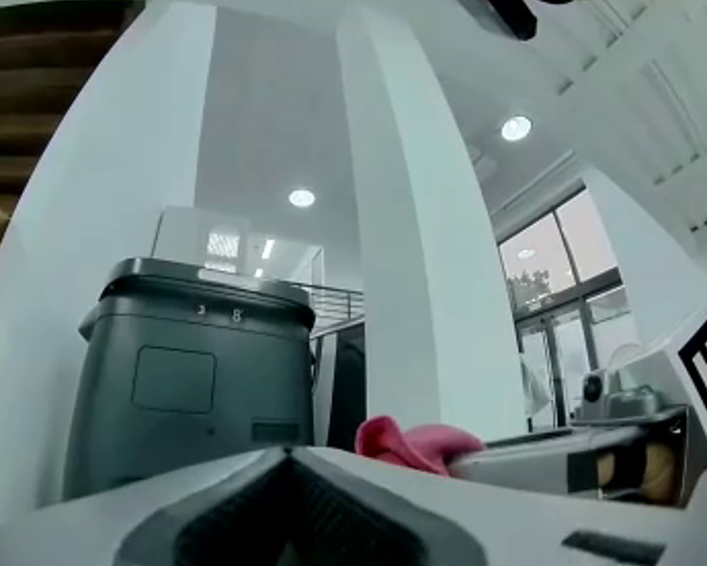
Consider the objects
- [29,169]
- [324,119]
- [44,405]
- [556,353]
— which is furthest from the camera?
[556,353]

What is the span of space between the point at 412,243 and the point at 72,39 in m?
1.98

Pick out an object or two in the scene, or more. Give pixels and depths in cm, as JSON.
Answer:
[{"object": "dark grey bin", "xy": [193, 380], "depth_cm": 53.3}]

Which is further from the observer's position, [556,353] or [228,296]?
[556,353]

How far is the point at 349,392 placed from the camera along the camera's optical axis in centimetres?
94.3

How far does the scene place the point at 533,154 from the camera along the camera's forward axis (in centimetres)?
448.9

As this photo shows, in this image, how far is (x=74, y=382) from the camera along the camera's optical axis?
0.64m

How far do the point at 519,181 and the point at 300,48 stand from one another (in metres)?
4.13

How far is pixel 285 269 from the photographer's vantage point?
4.37 metres

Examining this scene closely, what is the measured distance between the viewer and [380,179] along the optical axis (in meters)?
0.76

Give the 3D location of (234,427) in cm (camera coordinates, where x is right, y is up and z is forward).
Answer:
(-22.9, -29.3, 54.9)

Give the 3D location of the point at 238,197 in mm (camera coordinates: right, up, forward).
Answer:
(-1443, 1124, 3735)

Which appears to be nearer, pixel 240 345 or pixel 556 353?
pixel 240 345

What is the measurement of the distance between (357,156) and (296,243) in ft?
11.99

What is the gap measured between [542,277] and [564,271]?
0.47 meters

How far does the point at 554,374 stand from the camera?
207.97 inches

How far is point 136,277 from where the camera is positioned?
51.6cm

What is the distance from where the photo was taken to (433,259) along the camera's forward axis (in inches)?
22.39
